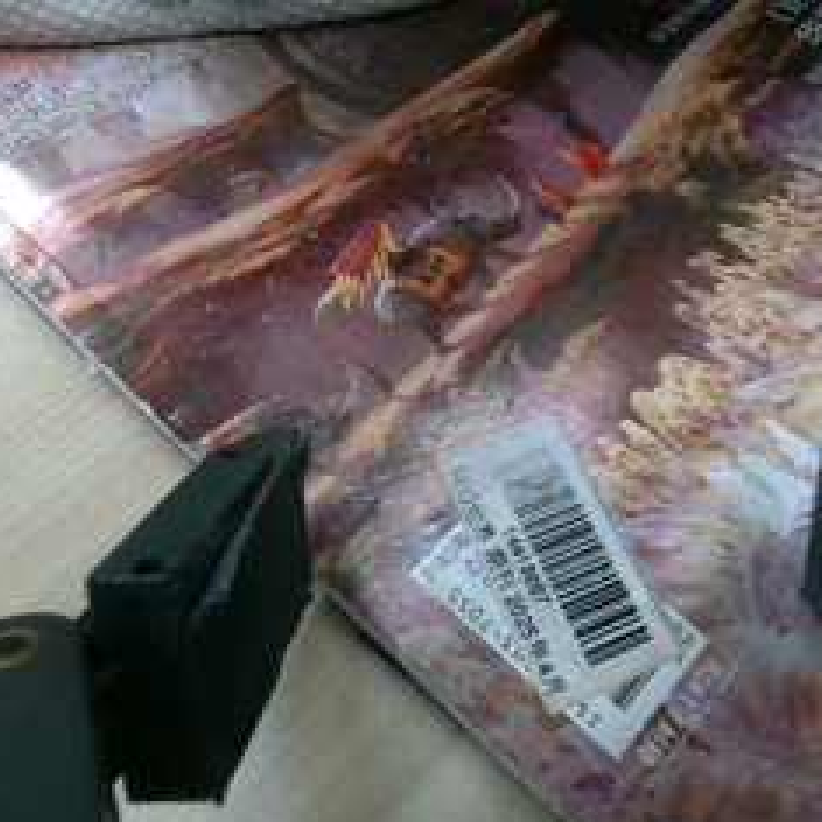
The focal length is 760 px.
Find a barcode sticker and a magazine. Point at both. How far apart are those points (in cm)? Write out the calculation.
Barcode sticker: at (578, 610), depth ≈ 10.0 cm
Magazine: at (540, 243), depth ≈ 13.4 cm
Difference in the image plane ≈ 5.7 cm
Depth difference = 13.4 - 10.0 = 3.4 cm
Total distance = √(difference in the image plane² + depth difference²) = √(5.7² + 3.4²) = 6.6 cm
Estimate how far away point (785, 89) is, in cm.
15.6
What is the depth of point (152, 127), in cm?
15.2
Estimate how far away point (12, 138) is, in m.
0.152
